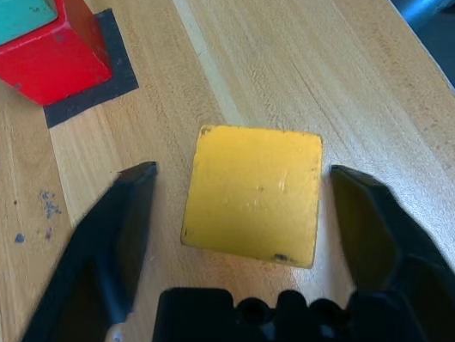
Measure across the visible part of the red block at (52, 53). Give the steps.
True span: about 5.1 cm
Opposite edges: (24, 93), (86, 6)
Span in pixels = sqrt((86 - 24)^2 + (93 - 6)^2) = 107 px
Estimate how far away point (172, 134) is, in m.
0.151
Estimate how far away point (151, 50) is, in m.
0.168
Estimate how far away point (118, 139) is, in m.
0.155
